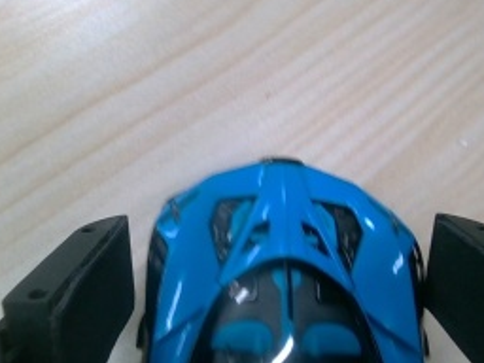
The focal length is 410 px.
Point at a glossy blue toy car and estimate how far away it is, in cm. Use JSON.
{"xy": [280, 337], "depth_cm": 7.3}
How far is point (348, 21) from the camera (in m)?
0.153
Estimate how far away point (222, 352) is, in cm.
7.3
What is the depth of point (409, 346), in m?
0.076
